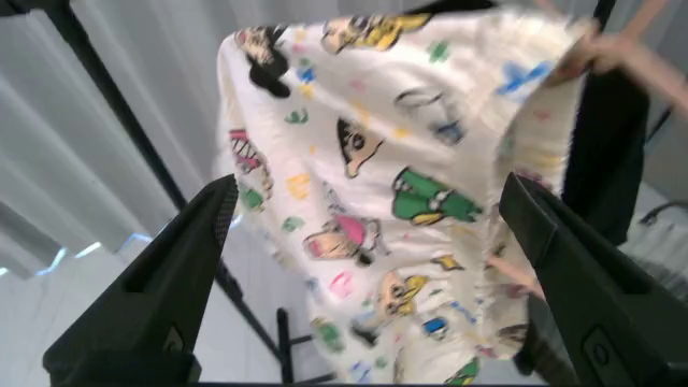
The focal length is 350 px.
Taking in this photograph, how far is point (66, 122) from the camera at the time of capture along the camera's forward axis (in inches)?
43.42

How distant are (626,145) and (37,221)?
1.800 meters

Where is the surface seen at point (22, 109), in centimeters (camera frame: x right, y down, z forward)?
(-97.3, -25.0, 104.8)

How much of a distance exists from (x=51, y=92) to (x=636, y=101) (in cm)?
138.9

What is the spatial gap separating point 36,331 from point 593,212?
1827 millimetres

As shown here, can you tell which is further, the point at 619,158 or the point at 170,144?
the point at 170,144

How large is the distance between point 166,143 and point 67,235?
26.22 inches

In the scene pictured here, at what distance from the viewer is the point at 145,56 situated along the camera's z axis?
1009 millimetres

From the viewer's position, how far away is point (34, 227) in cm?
136.0

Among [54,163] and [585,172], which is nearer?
[585,172]

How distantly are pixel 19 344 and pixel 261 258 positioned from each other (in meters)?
0.937

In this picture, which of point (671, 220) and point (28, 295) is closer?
point (671, 220)

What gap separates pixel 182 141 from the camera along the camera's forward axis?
4.003 feet

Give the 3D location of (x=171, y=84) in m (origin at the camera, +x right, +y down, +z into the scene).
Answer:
(-0.533, -0.334, 1.081)

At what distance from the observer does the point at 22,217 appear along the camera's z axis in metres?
1.345

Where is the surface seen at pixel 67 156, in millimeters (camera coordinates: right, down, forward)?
(-932, -120, 1168)

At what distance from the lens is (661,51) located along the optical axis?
1.243 meters

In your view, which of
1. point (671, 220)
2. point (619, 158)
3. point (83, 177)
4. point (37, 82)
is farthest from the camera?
point (83, 177)

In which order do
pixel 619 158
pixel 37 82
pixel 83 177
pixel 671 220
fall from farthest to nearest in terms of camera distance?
pixel 83 177 → pixel 37 82 → pixel 671 220 → pixel 619 158

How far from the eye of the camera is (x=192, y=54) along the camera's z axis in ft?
3.365

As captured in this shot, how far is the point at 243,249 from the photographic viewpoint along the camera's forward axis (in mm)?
1493

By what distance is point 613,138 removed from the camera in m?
0.466

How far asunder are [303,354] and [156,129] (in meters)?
0.898
